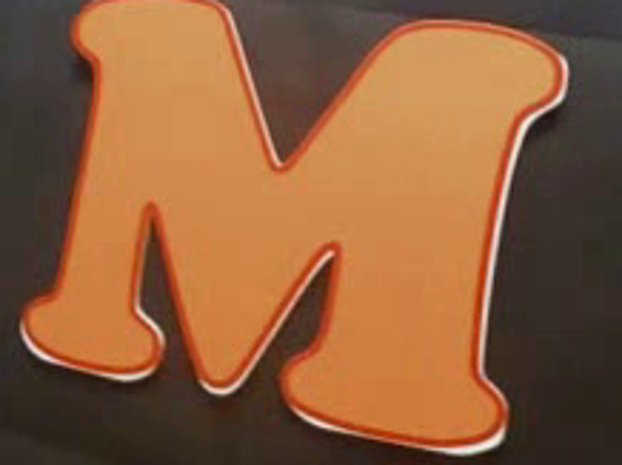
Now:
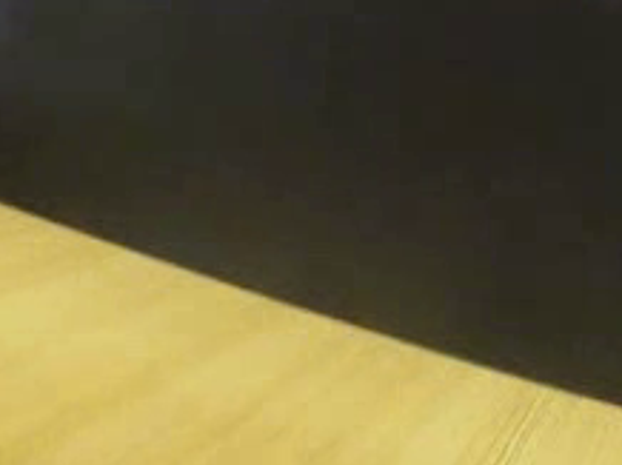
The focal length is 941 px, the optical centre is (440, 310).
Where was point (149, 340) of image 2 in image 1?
out of view
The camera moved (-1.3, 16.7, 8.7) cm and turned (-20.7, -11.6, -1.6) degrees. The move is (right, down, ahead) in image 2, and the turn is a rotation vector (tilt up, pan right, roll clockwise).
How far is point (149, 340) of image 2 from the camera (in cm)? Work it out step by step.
In image 1: out of view, so can't triangulate
Depth ~ 59.6 cm
